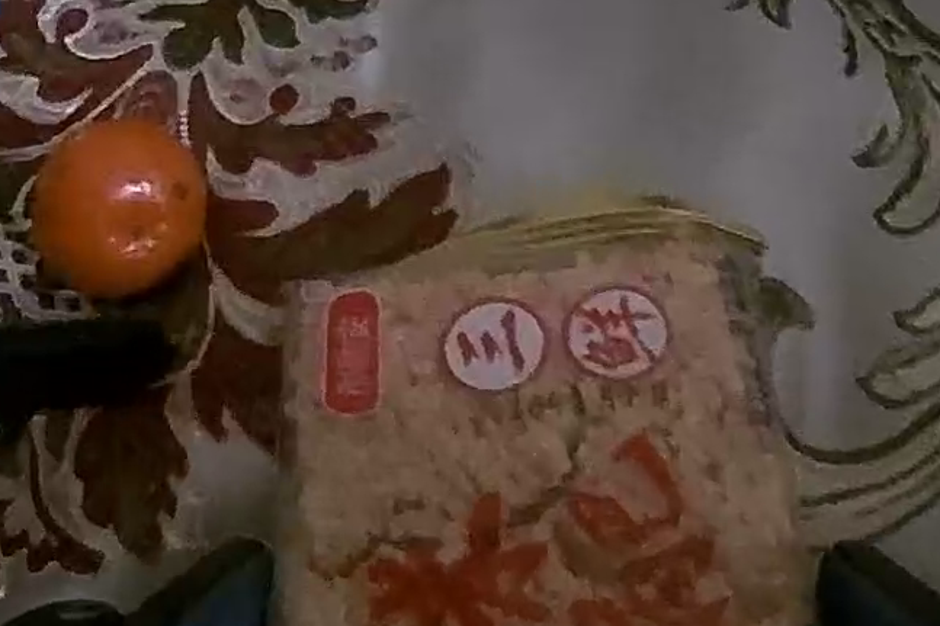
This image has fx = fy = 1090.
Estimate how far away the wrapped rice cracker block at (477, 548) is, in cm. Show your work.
True size ≈ 6.5 cm
Edges: (277, 570), (800, 514)
Size in pixels = sqrt((800 - 277)^2 + (570 - 514)^2) = 526 px
Depth = focal length * true size / size in pixels = 1090 * 6.5 / 526 = 13.5 cm
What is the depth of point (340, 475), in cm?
13.7
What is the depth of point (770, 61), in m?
0.208
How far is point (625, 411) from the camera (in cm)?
14.0
